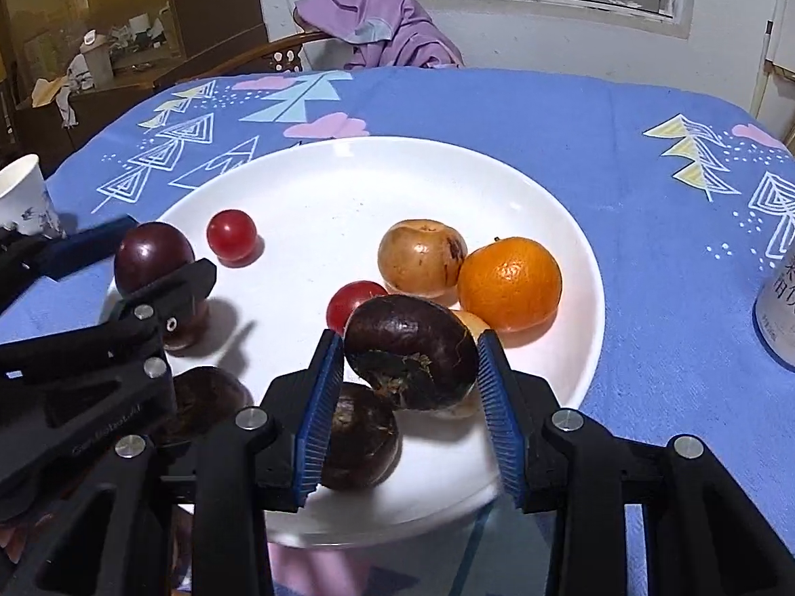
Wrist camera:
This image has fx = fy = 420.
<question>Planning a pinch grasp on the wrinkled dark fruit: how wide is it? Report lengths in millimetres.</question>
<answer>38 millimetres.</answer>
<question>Need depth of the wrinkled dark fruit from the camera. Report lengths in millimetres.</question>
<answer>107 millimetres.</answer>
